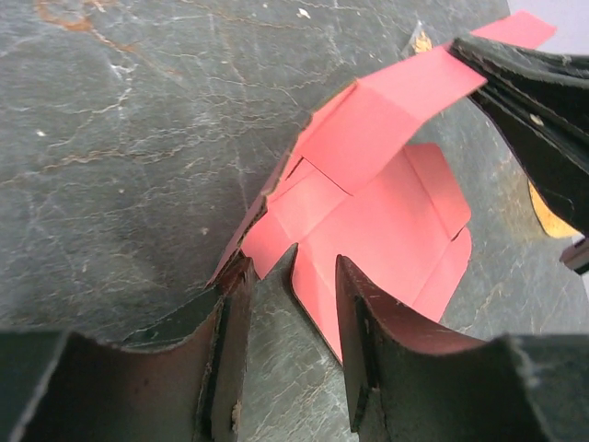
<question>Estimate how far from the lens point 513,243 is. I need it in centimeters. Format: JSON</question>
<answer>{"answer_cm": 36.8}</answer>
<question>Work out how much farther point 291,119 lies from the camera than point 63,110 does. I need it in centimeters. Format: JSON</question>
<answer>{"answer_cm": 7.1}</answer>
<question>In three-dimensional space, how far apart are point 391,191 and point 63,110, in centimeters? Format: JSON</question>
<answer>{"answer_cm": 18.0}</answer>
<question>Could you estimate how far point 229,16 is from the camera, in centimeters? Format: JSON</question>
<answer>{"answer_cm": 17.9}</answer>
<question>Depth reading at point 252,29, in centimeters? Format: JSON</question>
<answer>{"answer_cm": 18.7}</answer>
